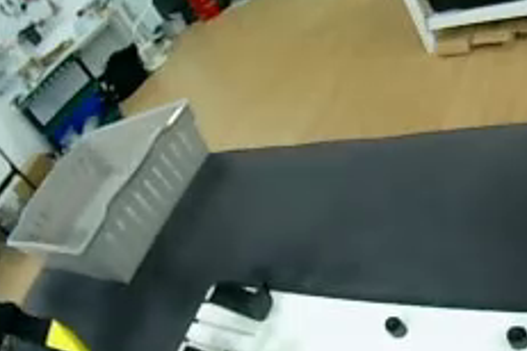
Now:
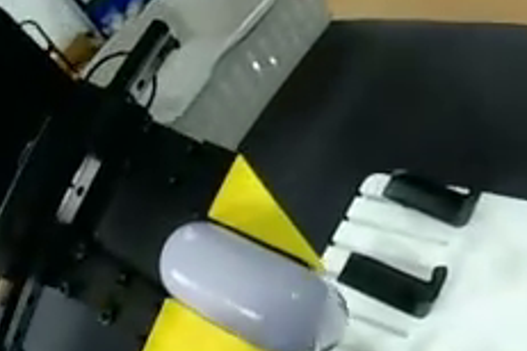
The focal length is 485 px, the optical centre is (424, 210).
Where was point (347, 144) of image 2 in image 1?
[204, 262]
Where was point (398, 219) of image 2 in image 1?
[226, 319]
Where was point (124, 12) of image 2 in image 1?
[80, 132]
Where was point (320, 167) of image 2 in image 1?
[186, 282]
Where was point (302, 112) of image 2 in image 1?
[179, 238]
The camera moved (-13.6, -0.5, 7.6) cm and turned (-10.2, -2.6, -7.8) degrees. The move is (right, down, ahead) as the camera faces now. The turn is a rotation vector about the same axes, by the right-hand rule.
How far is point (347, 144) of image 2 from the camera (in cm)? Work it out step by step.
Same point in image 1: (204, 262)
Lens distortion: too large to triangulate
Estimated depth ≈ 37.6 cm
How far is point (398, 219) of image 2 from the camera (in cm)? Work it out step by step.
Same point in image 1: (226, 319)
Lens distortion: too large to triangulate
Estimated depth ≈ 30.9 cm
